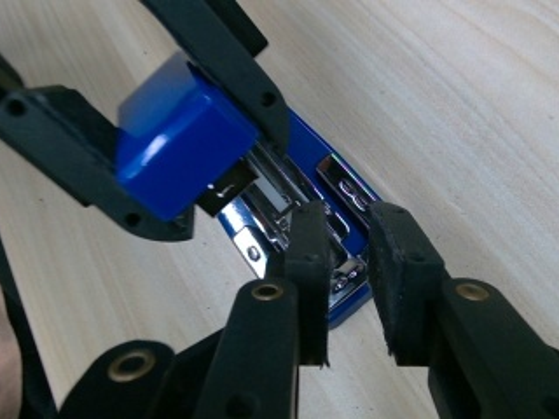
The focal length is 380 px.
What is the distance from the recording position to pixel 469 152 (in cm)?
14.5

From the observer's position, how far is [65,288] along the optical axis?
0.632 ft

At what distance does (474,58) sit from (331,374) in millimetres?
142

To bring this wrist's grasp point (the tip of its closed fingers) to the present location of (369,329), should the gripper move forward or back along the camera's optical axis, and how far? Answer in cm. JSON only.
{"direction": "forward", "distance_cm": 2.9}

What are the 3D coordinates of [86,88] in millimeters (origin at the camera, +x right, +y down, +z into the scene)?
(-109, -69, 225)

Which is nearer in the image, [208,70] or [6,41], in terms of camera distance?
[208,70]

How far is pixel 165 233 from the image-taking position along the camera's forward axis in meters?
0.081

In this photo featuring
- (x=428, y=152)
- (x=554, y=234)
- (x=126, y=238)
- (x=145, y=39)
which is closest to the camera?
(x=554, y=234)

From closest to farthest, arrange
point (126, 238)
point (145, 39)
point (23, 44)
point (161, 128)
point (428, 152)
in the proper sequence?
point (161, 128) → point (428, 152) → point (126, 238) → point (145, 39) → point (23, 44)

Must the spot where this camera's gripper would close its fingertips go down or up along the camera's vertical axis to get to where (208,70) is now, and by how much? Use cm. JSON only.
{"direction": "up", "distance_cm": 3.4}

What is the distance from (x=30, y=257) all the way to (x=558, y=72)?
259mm

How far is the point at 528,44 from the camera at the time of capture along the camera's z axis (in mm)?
148

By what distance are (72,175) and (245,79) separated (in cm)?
3.8

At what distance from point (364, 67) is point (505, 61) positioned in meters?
0.059

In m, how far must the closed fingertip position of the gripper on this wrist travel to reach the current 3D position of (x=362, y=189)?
0.031

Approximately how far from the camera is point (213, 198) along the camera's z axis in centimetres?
7.6

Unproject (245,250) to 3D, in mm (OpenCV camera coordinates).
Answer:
(-13, 16, 149)

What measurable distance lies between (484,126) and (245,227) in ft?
0.340

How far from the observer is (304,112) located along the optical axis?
0.174 m

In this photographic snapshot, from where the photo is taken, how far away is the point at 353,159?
0.526 feet

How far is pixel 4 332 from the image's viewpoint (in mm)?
225

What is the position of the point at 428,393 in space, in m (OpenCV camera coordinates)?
(0.052, 0.064, 0.128)

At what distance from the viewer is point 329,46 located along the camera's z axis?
180 mm

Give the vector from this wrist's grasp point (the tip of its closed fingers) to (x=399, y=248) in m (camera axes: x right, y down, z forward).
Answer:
(0.005, 0.001, -0.037)

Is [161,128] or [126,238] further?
[126,238]

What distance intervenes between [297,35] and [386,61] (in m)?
0.048

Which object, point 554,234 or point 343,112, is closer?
point 554,234
